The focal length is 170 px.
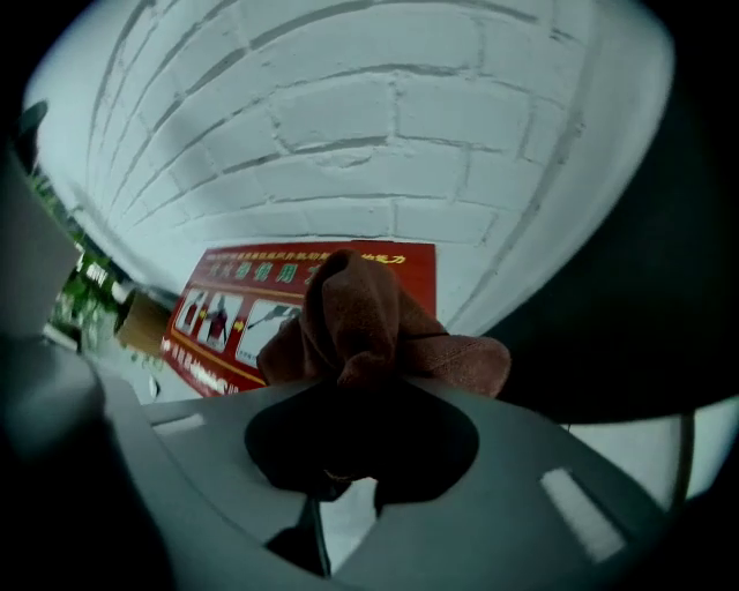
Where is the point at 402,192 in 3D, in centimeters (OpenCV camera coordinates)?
(3.5, -10.8, 17.2)

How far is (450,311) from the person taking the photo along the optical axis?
14.36 inches

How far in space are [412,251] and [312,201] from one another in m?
0.145

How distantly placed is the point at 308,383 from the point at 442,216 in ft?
0.681

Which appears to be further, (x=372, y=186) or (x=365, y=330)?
(x=372, y=186)

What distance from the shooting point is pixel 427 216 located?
7.50 inches

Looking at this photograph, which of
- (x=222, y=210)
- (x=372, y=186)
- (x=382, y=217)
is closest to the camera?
(x=372, y=186)

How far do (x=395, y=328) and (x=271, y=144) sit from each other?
0.219 meters

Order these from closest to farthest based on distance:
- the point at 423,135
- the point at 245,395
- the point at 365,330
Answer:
1. the point at 245,395
2. the point at 365,330
3. the point at 423,135

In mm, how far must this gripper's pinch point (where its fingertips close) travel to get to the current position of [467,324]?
378

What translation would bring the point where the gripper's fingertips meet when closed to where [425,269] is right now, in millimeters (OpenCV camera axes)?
(53, -72, 34)

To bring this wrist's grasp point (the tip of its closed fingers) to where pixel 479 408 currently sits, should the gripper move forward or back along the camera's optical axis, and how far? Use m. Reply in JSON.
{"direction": "back", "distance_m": 0.049}

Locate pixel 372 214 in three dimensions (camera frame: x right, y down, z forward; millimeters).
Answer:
(3, -96, 204)

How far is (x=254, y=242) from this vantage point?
291 mm

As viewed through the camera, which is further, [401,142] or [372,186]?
[372,186]

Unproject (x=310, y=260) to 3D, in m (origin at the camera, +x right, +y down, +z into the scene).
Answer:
(-0.059, -0.032, 0.167)

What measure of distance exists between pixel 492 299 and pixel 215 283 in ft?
1.455

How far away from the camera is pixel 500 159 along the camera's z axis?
0.114m

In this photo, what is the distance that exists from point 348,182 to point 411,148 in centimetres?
7.6

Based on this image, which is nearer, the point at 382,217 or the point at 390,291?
the point at 390,291

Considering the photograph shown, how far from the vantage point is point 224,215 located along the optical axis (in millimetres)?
237

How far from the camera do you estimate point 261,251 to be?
189 millimetres

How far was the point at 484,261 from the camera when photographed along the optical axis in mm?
227

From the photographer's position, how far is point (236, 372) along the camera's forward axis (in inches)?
4.92

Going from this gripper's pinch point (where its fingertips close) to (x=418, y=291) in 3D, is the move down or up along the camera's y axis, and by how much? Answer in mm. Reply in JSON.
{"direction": "up", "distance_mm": 54}

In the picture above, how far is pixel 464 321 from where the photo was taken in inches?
15.05

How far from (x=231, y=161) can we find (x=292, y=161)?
0.304 ft
